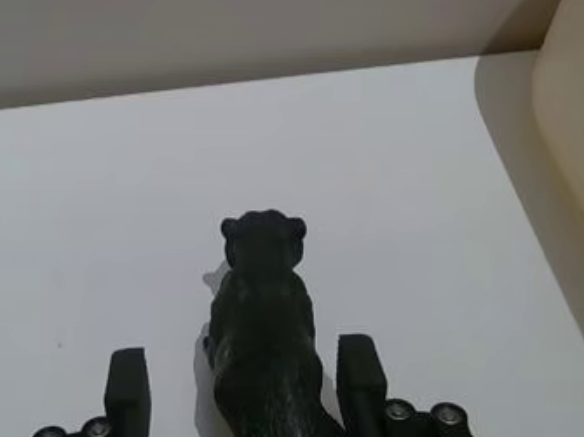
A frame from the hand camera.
(1) I'd like to know the distance between the black toy animal at x=269, y=371 and the point at x=197, y=319.
Solution: 54 millimeters
(2) What depth does the camera see the black toy animal at x=269, y=371 at?
Solution: 152 millimeters
(3) Estimate the real-world distance between the point at x=227, y=107 and the point at x=525, y=295.
Solution: 119 millimeters
(4) What depth does the camera see the point at x=525, y=295 at?
Solution: 219 millimeters
(5) Give me the range from the camera to the point at x=197, y=319.
Solution: 201 millimeters
